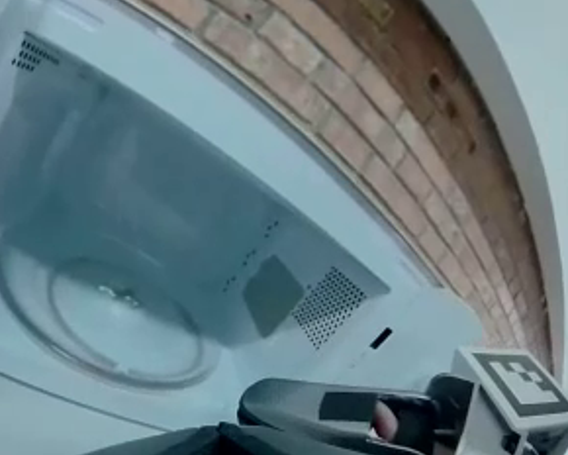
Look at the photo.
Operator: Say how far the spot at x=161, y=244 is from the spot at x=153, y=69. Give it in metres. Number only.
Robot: 0.306
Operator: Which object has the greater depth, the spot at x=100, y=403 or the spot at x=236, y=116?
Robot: spot at x=100, y=403
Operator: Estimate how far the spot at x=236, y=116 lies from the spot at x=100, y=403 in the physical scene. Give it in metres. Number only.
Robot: 0.227
